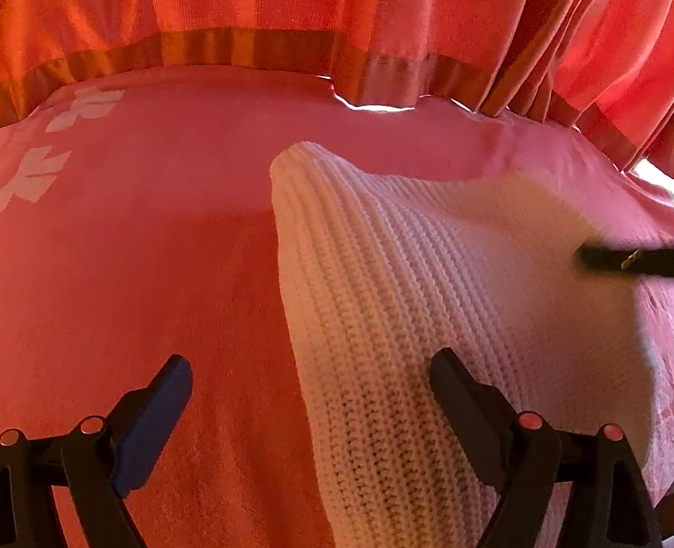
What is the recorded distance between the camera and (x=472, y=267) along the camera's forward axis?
0.520 ft

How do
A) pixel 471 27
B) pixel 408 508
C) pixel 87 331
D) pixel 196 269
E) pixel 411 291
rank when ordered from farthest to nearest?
pixel 471 27 → pixel 196 269 → pixel 87 331 → pixel 411 291 → pixel 408 508

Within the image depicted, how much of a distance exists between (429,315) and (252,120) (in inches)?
11.57

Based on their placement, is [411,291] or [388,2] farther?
[388,2]

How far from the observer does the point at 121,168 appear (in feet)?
0.828

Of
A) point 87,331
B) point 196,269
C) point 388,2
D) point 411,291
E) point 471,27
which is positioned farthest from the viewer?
point 471,27

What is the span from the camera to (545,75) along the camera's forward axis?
16.22 inches

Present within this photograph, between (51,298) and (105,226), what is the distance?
7.3 cm

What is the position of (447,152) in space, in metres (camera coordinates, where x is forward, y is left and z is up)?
(0.352, -0.130, 0.138)

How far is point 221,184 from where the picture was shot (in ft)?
0.854

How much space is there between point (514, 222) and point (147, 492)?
10.95 inches

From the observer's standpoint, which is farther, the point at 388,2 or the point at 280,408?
the point at 388,2

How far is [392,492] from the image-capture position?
3.80 inches

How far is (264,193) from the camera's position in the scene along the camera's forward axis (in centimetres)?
26.2

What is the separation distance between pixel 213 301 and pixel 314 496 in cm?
13.1

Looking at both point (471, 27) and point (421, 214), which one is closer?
point (421, 214)

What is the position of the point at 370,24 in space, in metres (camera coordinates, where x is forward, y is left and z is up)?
(0.289, -0.043, 0.271)

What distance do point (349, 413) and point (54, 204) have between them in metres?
0.295

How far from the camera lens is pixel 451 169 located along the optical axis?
1.079 ft

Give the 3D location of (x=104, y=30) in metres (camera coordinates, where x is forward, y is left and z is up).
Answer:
(0.250, 0.278, 0.300)

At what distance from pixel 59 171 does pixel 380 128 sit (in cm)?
35.7

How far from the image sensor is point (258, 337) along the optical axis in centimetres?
19.2

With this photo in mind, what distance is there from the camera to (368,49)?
0.316m
